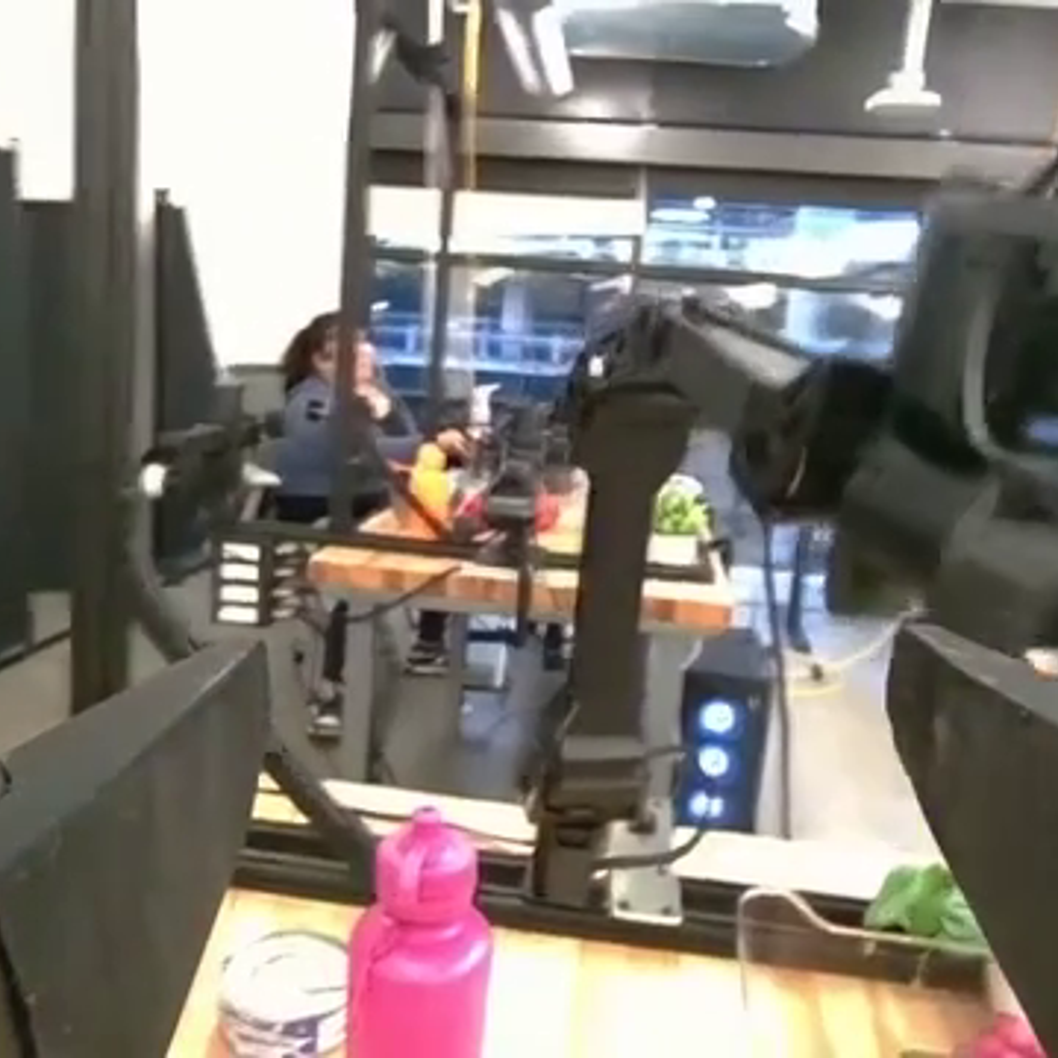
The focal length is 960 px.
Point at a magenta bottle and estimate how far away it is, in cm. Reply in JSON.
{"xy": [421, 930], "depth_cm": 44.3}
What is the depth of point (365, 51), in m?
1.95
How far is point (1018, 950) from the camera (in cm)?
8.6
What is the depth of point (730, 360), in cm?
42.9
